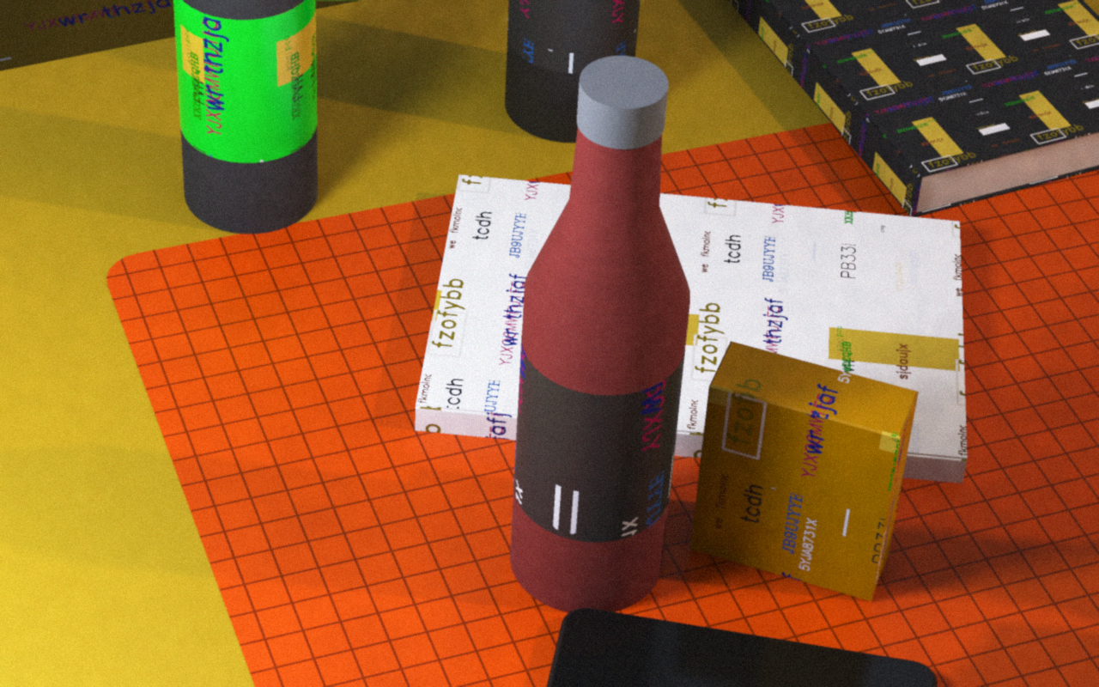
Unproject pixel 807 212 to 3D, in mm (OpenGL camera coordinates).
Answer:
(115, 58, -1226)

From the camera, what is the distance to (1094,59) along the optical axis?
1.305 metres

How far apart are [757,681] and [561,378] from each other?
0.142 metres

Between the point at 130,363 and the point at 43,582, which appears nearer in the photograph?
the point at 43,582

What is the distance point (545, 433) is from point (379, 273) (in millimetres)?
221

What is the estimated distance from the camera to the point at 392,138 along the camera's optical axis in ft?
4.182

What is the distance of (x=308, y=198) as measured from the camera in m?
1.226

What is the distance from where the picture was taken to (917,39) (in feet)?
4.300

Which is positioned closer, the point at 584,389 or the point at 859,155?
the point at 584,389

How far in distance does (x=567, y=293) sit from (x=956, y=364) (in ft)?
0.834

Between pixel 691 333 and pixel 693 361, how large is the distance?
0.68 inches

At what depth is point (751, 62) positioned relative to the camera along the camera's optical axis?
133.3 centimetres

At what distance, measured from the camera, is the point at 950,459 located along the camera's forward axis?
3.649 feet

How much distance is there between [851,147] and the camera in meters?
1.285

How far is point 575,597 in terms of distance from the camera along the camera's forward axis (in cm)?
105.1

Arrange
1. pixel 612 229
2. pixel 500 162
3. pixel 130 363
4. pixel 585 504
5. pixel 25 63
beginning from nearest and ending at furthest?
pixel 612 229
pixel 585 504
pixel 130 363
pixel 500 162
pixel 25 63

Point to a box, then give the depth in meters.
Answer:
(801, 469), 1.037 meters

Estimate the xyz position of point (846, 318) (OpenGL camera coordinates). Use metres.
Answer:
(0.127, 0.011, -1.173)
